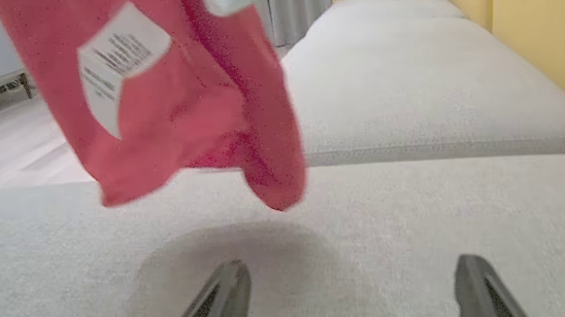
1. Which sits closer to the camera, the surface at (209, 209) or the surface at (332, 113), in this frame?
the surface at (209, 209)
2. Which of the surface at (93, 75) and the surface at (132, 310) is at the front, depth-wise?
the surface at (93, 75)
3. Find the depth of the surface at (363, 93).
77.6 centimeters
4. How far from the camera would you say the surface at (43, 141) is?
224.9 centimeters
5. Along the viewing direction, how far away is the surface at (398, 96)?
73.9 centimeters
